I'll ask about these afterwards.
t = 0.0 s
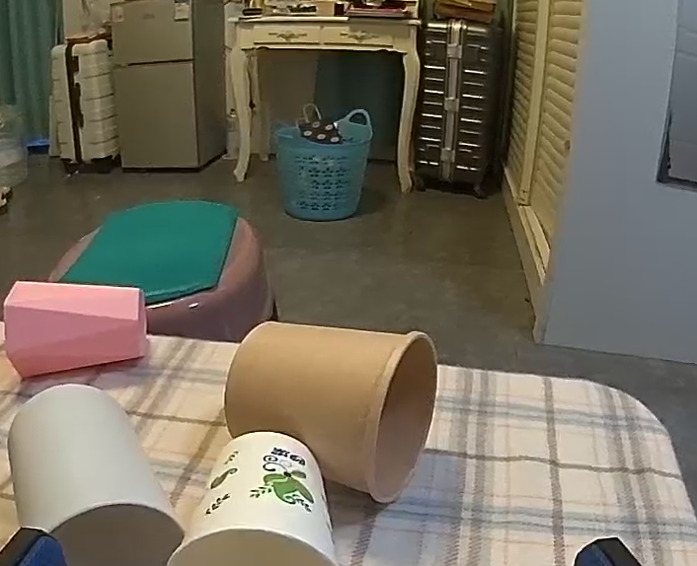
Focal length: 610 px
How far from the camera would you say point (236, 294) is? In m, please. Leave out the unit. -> 0.65
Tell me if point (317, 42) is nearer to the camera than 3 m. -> yes
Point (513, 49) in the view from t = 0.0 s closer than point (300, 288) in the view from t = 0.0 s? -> no
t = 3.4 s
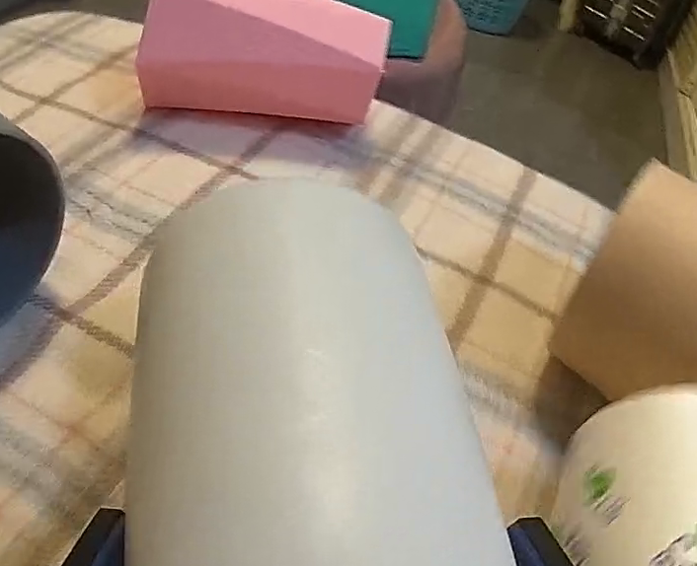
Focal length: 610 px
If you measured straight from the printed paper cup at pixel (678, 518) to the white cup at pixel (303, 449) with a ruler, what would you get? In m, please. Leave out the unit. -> 0.07
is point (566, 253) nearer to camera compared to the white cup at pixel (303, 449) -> no
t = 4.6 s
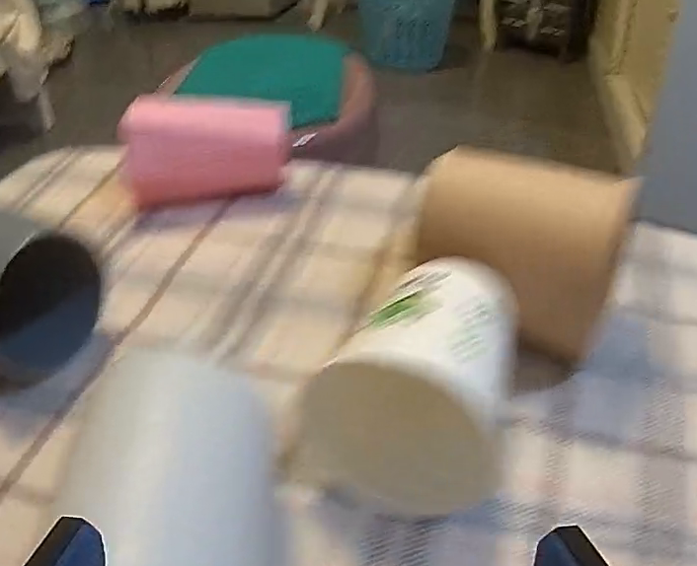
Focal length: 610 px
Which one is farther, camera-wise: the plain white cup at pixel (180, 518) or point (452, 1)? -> point (452, 1)
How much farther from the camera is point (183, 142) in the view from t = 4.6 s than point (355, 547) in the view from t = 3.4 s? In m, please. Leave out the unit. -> 0.27
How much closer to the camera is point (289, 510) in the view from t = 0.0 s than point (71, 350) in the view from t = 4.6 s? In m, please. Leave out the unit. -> 0.05
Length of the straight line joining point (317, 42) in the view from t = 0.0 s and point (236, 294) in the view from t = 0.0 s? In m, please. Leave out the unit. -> 1.91
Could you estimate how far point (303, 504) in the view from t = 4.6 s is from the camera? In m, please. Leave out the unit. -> 0.21
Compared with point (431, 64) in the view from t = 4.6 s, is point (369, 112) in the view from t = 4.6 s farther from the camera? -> no
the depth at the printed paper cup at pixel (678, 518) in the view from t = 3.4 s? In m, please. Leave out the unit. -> 0.10
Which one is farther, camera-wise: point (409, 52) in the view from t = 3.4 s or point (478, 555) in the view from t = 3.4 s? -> point (409, 52) in the view from t = 3.4 s
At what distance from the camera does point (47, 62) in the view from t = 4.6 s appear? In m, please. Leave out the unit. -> 2.11
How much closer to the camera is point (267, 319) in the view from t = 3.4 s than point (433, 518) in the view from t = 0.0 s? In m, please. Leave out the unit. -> 0.19
